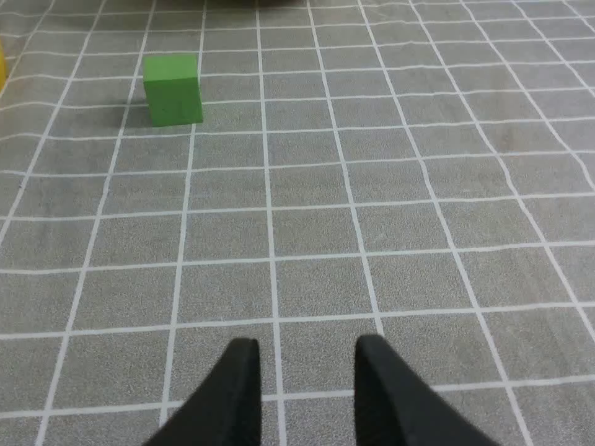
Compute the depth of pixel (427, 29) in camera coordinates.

19.7 inches

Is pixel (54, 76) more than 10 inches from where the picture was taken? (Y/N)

Y

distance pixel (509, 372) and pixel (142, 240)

7.7 inches

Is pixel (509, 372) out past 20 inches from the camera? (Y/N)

N

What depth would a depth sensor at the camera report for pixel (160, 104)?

14.9 inches

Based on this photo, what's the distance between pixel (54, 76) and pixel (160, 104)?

4.7 inches

